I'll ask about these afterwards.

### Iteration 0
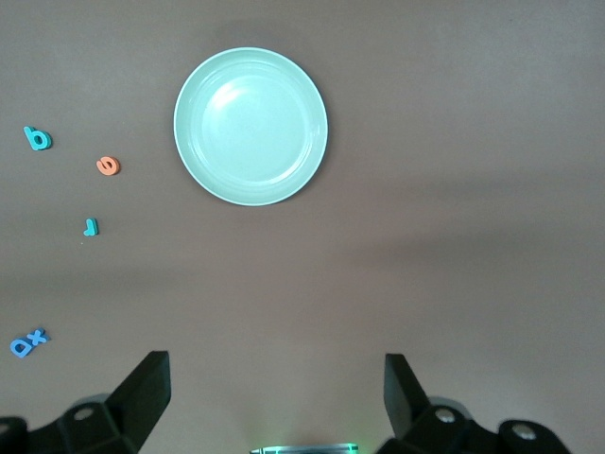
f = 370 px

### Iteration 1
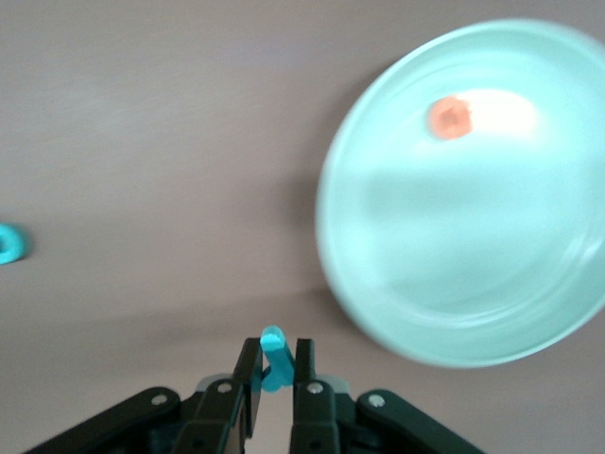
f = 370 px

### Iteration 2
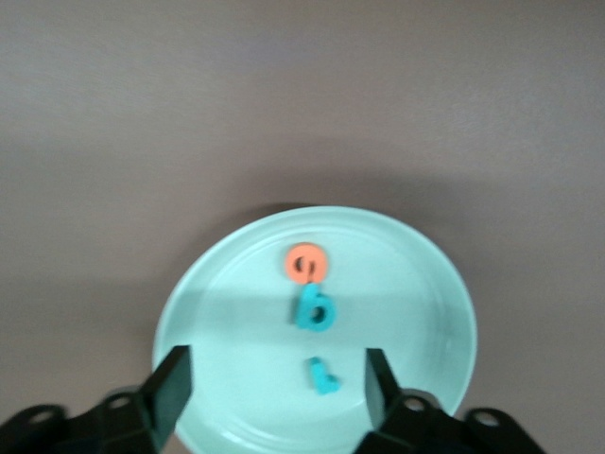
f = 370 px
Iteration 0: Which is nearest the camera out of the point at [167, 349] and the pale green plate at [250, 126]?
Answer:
the pale green plate at [250, 126]
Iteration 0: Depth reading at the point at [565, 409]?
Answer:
25.3 inches
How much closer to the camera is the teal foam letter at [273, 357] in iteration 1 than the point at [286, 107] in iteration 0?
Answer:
13.2 inches
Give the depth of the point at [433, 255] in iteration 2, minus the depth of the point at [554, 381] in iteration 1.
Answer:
-1.9 inches
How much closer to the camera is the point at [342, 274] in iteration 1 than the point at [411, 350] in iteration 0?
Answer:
15.3 inches
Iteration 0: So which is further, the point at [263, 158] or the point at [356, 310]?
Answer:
the point at [356, 310]
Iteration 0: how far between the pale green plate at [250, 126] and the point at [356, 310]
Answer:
12.6 inches
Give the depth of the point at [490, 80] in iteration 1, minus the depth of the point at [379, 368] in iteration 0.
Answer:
-15.9 inches
